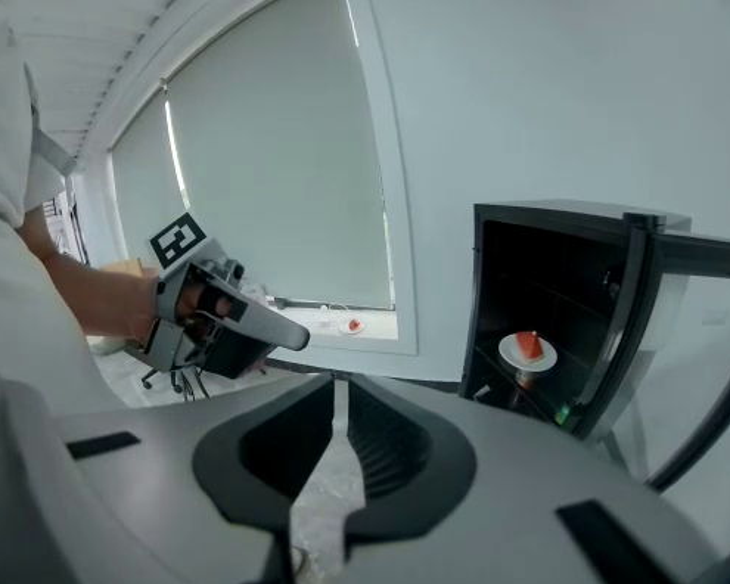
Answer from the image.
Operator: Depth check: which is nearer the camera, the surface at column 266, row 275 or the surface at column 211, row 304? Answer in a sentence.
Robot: In the comparison between the surface at column 266, row 275 and the surface at column 211, row 304, the closer to the camera is the surface at column 211, row 304.
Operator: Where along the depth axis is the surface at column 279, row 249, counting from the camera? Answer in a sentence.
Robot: Along the camera's viewing axis, the surface at column 279, row 249 is 1411 mm out.
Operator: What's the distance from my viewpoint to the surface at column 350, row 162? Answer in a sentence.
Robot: The camera is separated from the surface at column 350, row 162 by 1012 mm.
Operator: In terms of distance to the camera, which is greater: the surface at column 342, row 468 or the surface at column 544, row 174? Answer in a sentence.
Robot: Of the surface at column 342, row 468 and the surface at column 544, row 174, the more distant from the viewpoint is the surface at column 342, row 468.
